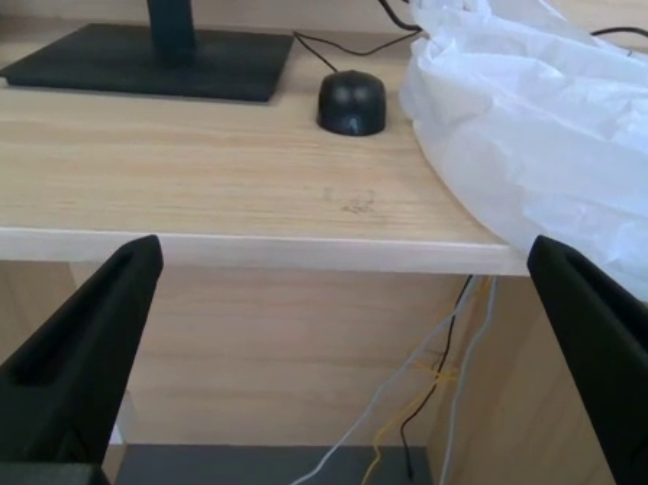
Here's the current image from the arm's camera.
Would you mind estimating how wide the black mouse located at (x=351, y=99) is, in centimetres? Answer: Something like 4.6 centimetres.
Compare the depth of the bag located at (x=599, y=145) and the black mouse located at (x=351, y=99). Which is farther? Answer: The farther one is the black mouse.
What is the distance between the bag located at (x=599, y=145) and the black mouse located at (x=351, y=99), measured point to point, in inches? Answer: That's roughly 7.0 inches.
